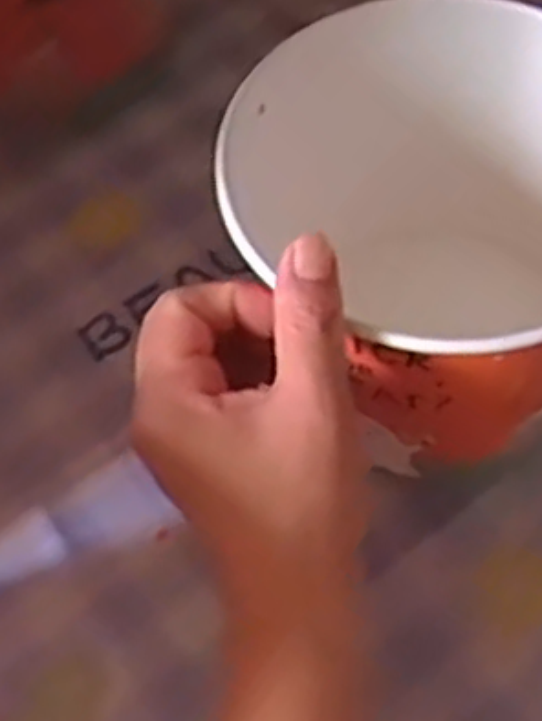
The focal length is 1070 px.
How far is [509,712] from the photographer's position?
0.397m

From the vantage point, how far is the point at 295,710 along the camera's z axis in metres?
0.326

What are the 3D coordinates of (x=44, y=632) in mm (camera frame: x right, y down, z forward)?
(-88, 106, 438)

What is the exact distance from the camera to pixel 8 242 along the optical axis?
55.1cm

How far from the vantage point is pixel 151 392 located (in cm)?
34.2

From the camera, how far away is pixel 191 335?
1.145ft

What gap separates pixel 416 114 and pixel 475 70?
0.040 m

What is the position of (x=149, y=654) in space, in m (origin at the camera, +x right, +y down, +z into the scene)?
(-0.046, 0.112, 0.426)

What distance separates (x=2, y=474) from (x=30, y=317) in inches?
3.32

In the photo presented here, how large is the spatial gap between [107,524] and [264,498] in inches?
5.90

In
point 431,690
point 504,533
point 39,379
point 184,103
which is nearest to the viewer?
point 431,690

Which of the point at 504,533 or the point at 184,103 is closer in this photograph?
the point at 504,533

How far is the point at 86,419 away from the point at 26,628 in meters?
0.093

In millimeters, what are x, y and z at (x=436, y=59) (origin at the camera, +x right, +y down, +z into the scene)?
(70, -128, 444)

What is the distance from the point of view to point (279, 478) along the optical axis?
1.068 feet

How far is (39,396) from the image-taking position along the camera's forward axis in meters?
0.495

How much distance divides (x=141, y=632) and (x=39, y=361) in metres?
0.142

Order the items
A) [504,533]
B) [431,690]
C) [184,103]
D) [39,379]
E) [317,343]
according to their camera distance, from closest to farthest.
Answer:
[317,343], [431,690], [504,533], [39,379], [184,103]

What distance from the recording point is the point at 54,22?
52.2 centimetres

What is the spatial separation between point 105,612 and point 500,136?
0.259m

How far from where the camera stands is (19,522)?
0.465 m

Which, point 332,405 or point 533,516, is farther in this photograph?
point 533,516
